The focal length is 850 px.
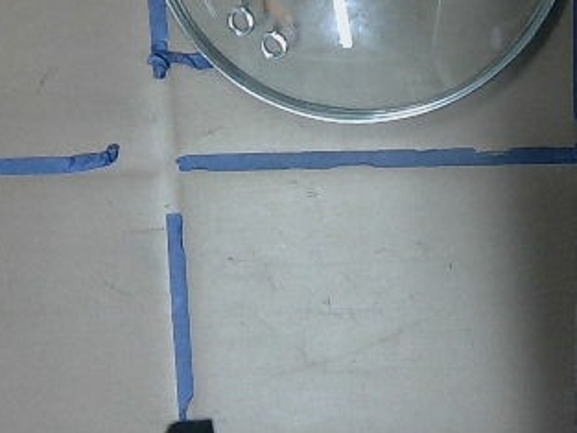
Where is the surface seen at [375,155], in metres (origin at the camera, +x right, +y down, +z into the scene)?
(0.049, -0.035, 0.488)

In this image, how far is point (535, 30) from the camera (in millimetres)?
448

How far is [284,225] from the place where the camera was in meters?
0.508

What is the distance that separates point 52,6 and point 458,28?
0.231m

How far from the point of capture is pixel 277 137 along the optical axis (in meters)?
0.495

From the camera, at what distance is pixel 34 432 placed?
1.866 ft

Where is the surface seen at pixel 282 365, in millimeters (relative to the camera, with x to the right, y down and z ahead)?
(-2, 89, 530)

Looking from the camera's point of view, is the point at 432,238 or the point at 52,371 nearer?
the point at 432,238

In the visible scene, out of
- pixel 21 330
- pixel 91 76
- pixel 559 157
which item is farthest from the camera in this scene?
pixel 21 330

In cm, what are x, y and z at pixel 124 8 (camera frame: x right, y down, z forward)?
(-9.3, -11.8, 49.1)

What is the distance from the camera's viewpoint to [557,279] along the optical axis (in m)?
0.487

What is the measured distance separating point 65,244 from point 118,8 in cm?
14.4

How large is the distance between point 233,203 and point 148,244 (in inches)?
2.25

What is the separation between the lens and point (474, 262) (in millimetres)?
494

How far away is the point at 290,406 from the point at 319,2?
243 mm

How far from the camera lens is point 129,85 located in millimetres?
502

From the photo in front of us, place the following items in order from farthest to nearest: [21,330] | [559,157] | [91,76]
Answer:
[21,330]
[91,76]
[559,157]

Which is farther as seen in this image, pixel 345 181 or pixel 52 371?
pixel 52 371

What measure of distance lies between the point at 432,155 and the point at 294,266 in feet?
0.345

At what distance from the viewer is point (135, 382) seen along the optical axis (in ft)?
1.801

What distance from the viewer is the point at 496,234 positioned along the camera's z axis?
1.599 ft

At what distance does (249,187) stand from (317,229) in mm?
47

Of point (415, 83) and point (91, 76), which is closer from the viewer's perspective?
point (415, 83)
